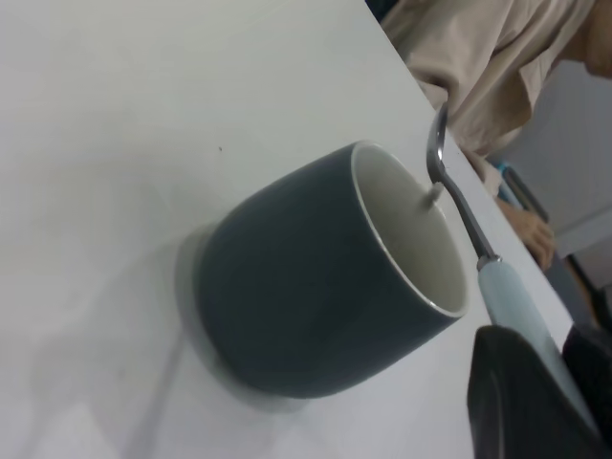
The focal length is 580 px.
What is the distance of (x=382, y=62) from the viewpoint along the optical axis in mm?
667

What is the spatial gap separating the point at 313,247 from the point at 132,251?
0.251ft

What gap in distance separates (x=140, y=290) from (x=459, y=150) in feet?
1.941

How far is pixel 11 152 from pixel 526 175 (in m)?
1.355

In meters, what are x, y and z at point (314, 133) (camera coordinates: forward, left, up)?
(0.431, -0.001, 0.076)

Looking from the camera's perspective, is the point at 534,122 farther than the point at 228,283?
Yes

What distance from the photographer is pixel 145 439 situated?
8.04 inches

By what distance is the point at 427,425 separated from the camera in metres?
0.350

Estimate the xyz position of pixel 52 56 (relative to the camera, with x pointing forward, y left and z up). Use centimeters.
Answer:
(26.0, 11.4, 7.9)

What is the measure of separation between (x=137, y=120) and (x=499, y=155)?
1.286 meters

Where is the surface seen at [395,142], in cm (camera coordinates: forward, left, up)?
(56.6, -8.0, 9.1)

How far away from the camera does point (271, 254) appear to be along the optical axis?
228mm

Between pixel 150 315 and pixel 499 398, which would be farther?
pixel 150 315

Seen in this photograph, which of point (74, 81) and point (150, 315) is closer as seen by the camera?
point (150, 315)

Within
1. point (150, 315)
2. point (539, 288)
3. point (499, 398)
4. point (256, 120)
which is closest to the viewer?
point (499, 398)

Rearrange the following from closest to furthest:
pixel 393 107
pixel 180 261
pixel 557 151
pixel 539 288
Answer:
1. pixel 180 261
2. pixel 393 107
3. pixel 539 288
4. pixel 557 151

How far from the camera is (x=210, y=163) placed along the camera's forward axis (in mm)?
311

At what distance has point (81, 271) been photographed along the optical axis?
21.7cm

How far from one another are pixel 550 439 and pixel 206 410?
169 millimetres

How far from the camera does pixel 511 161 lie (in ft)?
4.671

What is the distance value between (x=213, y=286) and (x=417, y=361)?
0.183 m

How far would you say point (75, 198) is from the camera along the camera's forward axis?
0.231 m

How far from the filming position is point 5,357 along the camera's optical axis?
0.181 m
